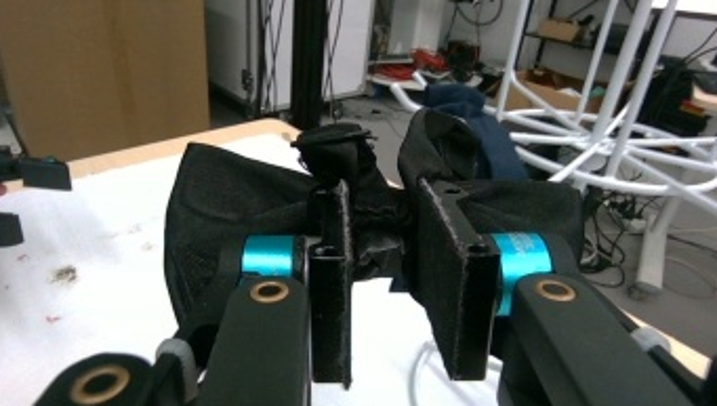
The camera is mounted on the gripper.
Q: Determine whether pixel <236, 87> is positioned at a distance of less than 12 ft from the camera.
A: yes
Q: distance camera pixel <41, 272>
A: 1.3 ft
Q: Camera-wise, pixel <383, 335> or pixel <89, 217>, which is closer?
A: pixel <383, 335>
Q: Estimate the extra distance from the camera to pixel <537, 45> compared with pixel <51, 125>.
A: 4.6 ft
